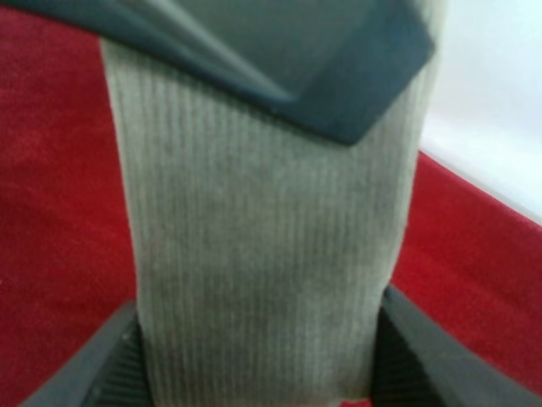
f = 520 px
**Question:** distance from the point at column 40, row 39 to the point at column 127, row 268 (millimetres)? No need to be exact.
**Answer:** 271 mm

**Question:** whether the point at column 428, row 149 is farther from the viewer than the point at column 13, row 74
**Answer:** No

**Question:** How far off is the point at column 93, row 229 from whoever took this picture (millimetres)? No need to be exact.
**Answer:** 392 mm

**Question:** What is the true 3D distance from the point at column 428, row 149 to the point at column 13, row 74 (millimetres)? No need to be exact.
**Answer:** 377 mm

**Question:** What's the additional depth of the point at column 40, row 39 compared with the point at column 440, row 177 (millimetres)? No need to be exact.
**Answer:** 96 mm

